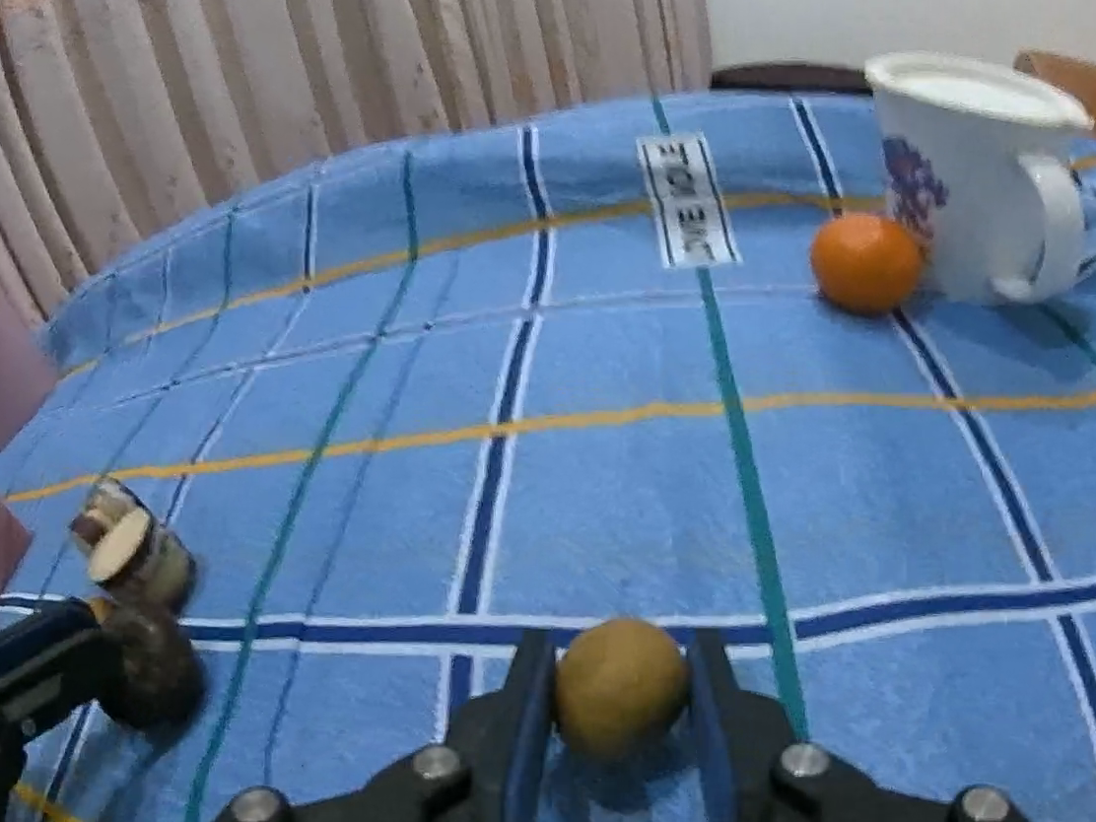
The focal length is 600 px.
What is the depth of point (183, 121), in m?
0.758
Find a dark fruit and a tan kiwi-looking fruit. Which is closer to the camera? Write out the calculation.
Dark fruit: pixel (161, 676), depth: about 13.7 cm
Tan kiwi-looking fruit: pixel (621, 686), depth: about 10.3 cm
Comparison: 10.3 < 13.7
Answer: tan kiwi-looking fruit
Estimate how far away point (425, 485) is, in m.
0.188
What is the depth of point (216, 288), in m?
0.345
